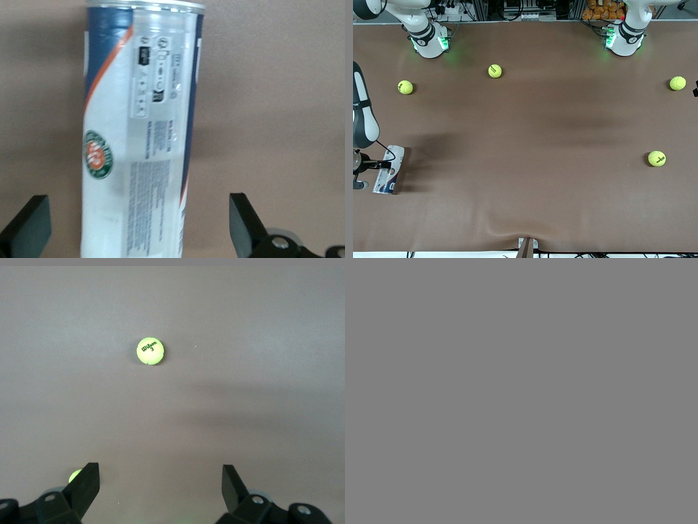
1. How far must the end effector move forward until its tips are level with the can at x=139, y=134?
0.8 cm
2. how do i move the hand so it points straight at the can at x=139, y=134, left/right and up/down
Left 0.0 cm and up 3.4 cm
